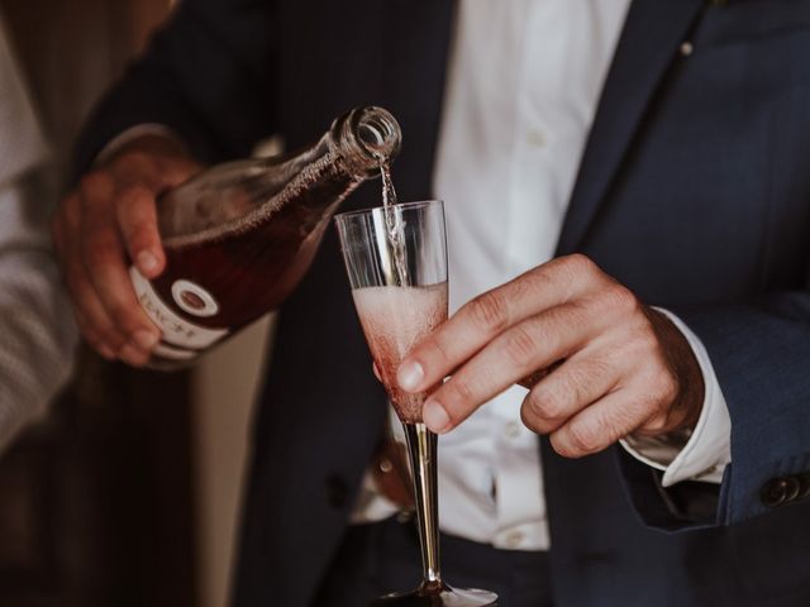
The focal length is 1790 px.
<question>From the image, estimate how long the glass stem really is.</question>
<answer>about 6.9 cm</answer>
<question>Work out how long the pink sparkling wine @ 399,333 is.</question>
<answer>about 5.4 cm</answer>
